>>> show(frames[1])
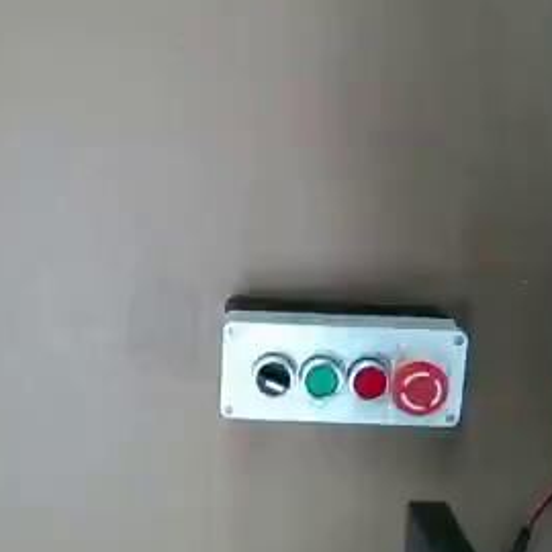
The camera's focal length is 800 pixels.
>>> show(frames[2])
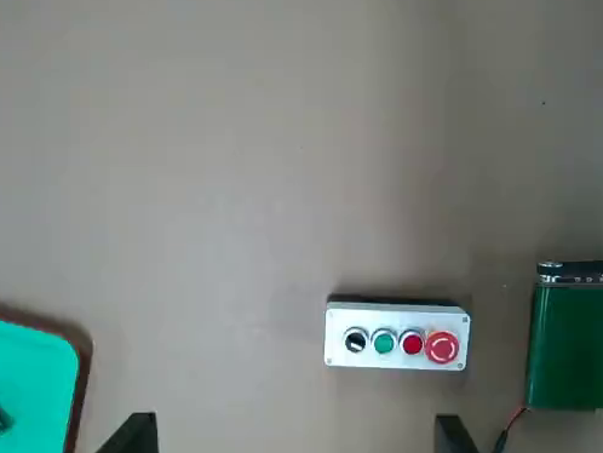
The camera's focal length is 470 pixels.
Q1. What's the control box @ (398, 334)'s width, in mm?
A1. 78 mm.

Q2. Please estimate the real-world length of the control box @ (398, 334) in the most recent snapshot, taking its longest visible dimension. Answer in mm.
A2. 170 mm.

